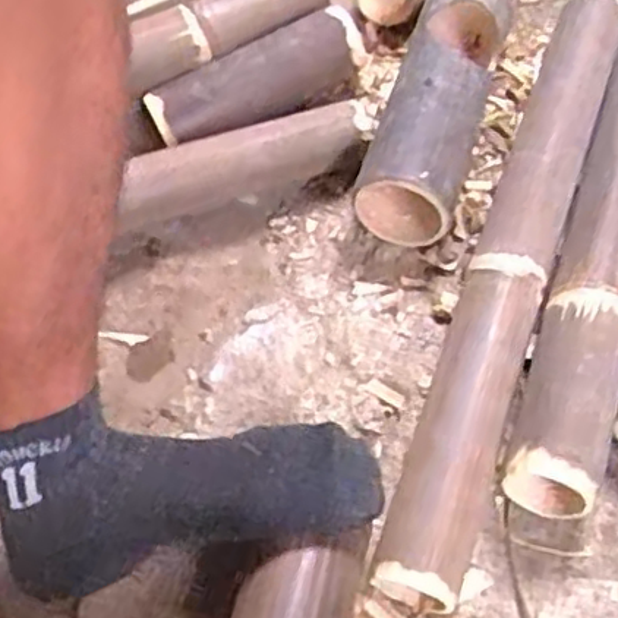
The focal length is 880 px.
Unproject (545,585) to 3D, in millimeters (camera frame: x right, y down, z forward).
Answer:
(147, 171, 540)

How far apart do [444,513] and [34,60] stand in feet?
1.08

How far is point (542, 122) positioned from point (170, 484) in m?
0.41

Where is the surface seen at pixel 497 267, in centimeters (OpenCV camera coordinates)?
(12.9, -2.9, 59.6)

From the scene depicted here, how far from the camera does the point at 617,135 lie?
0.67 meters

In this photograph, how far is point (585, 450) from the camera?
19.72 inches

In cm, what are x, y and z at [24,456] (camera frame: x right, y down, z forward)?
(-15.0, 7.8, 47.3)

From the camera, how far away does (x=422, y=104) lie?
0.66 metres

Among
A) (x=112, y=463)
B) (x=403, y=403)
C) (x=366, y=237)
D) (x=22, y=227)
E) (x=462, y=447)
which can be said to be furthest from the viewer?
(x=366, y=237)

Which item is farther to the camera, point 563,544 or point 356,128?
point 356,128

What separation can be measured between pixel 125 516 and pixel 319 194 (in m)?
0.33

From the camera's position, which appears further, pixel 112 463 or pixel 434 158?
pixel 434 158

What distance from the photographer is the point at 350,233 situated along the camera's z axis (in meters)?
0.69

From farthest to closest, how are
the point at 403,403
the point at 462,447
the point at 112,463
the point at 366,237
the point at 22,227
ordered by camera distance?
the point at 366,237 > the point at 403,403 > the point at 462,447 > the point at 112,463 > the point at 22,227

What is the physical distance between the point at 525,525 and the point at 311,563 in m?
0.16

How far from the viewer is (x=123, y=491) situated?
0.48 m

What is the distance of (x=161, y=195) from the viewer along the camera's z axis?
708mm

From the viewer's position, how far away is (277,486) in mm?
482

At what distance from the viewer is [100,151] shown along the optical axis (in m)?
0.39

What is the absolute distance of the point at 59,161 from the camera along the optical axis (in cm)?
37.6

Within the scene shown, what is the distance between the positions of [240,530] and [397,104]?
35.5 cm

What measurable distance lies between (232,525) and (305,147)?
0.34 meters
